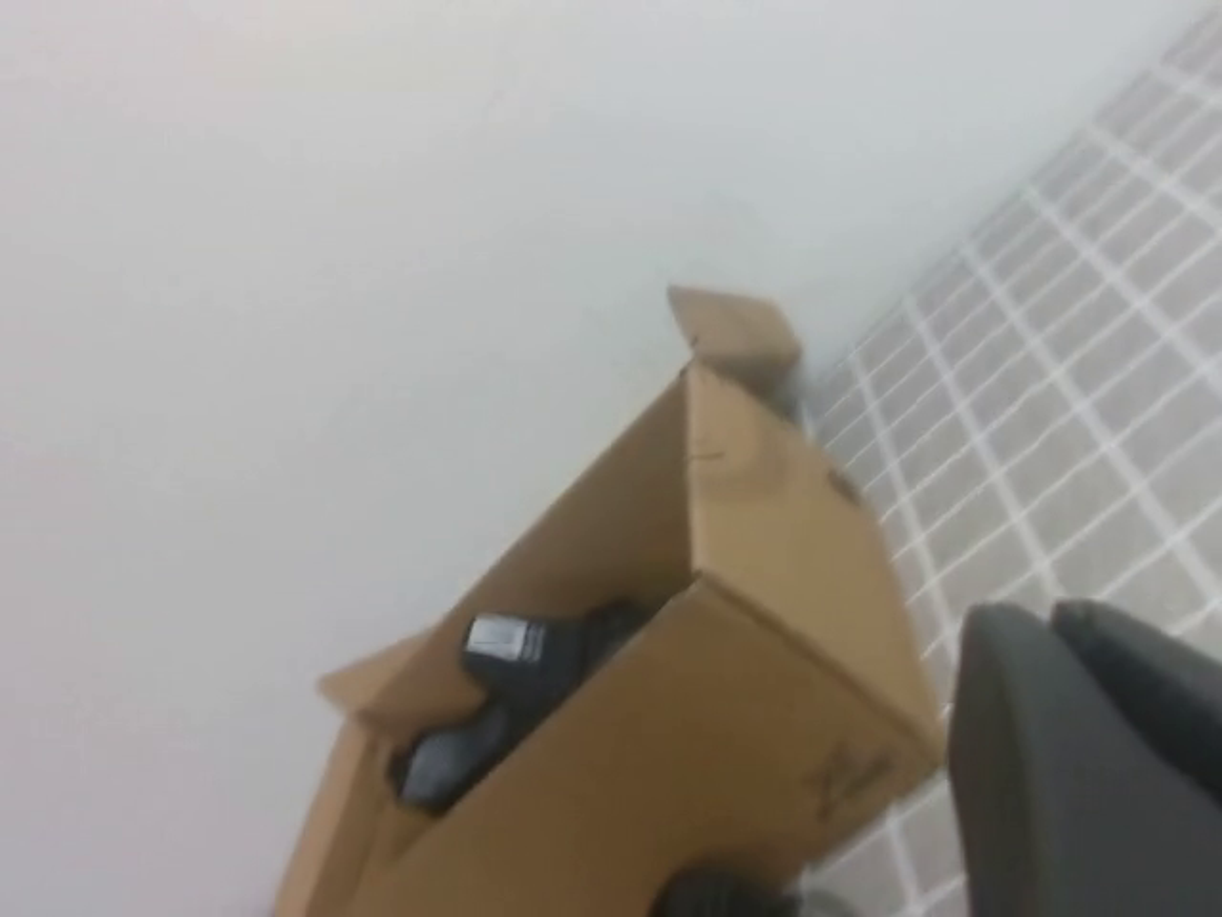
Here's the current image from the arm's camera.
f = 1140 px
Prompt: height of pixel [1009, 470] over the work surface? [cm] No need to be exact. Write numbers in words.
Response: zero centimetres

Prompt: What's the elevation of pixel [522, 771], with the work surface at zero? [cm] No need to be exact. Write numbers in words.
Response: eleven centimetres

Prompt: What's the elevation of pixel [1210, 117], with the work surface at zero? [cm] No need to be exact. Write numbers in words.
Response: zero centimetres

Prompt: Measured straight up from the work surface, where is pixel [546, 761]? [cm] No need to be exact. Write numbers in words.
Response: eleven centimetres

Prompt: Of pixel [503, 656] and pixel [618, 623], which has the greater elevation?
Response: pixel [503, 656]

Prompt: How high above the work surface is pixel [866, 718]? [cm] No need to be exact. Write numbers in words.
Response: four centimetres

